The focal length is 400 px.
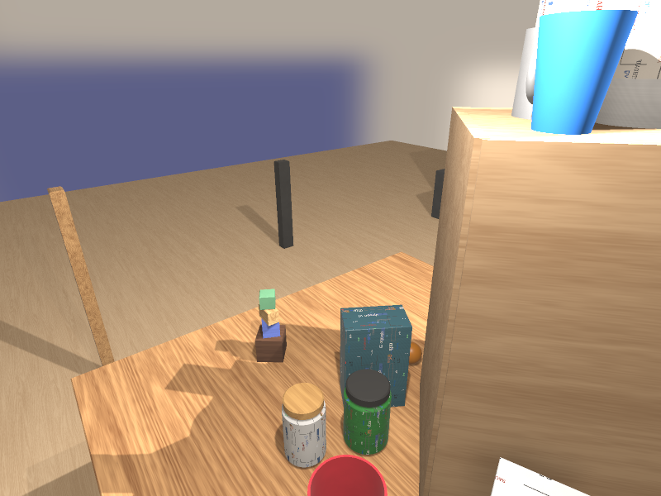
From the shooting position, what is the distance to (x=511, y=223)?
1.072 feet

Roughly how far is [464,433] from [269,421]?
1.143 feet

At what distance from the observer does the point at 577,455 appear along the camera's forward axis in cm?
41.1

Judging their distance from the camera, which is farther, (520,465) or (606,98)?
(520,465)

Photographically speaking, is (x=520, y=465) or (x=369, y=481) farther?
(x=369, y=481)

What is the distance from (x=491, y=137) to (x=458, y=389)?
249 mm

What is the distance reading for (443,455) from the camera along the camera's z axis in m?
0.448

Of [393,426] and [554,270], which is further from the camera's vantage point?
[393,426]

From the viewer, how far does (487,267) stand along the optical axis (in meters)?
0.346

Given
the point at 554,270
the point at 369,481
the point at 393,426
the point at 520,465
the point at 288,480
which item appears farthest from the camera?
the point at 393,426

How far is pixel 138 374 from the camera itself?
2.504ft

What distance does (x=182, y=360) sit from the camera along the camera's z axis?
79.9 cm

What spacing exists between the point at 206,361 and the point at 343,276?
446 mm

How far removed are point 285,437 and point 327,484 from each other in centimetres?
9.2

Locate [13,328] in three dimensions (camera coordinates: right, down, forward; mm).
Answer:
(-1541, 392, 1944)

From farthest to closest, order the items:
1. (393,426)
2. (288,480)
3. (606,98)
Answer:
(393,426)
(288,480)
(606,98)

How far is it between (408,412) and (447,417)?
0.890 feet

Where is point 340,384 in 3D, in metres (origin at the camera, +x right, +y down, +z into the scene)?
(0.019, 0.246, 0.719)

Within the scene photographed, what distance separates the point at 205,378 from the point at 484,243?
606 millimetres

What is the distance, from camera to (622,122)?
36.1cm

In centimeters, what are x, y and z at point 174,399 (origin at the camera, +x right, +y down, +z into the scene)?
(-27.4, 26.7, 70.5)

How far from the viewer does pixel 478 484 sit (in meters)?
0.456

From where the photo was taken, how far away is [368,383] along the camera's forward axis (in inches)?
23.00
